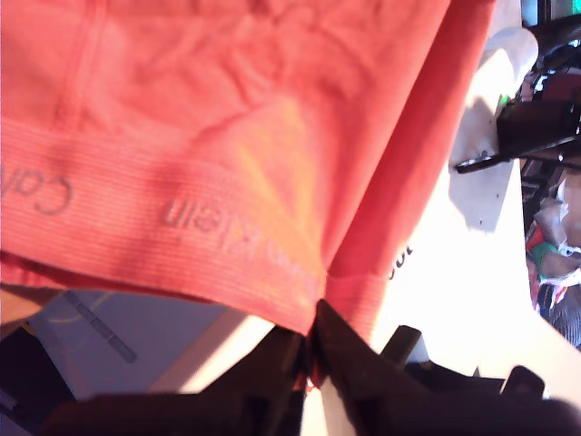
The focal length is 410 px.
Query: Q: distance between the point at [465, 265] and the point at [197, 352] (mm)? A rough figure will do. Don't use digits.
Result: Three hundred forty-three millimetres.
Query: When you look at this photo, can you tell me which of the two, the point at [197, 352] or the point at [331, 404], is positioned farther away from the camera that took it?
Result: The point at [197, 352].
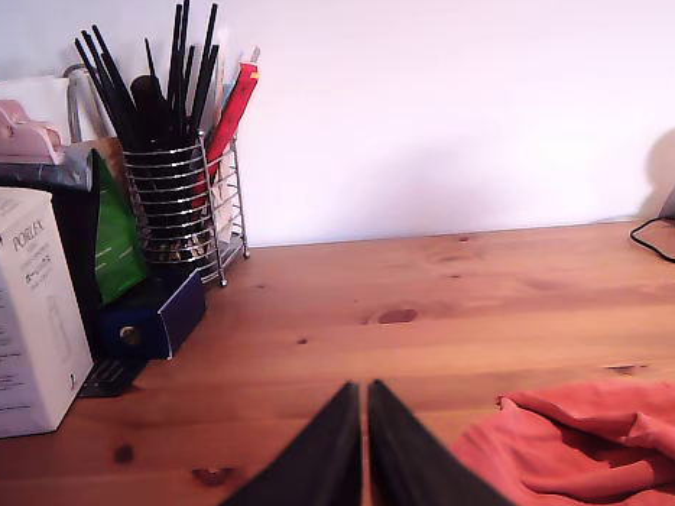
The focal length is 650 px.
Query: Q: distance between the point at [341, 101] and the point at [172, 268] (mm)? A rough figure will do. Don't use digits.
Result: Two hundred fifty-two millimetres.
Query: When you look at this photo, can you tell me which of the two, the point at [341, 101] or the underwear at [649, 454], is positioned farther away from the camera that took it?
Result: The point at [341, 101].
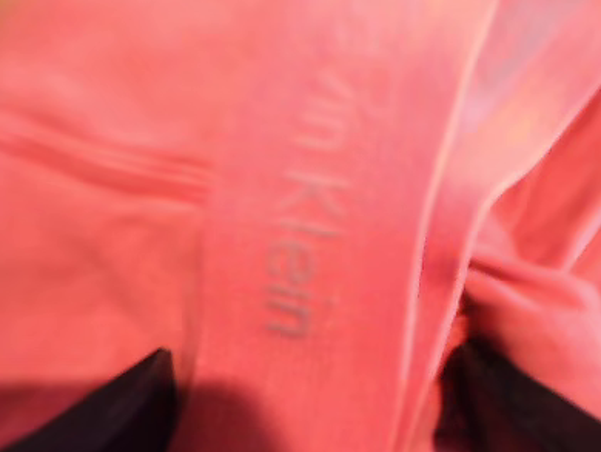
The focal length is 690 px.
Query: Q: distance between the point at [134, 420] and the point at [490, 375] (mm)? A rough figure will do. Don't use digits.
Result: Fifty-eight millimetres.
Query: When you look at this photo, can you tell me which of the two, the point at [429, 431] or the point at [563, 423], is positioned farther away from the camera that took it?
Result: The point at [429, 431].
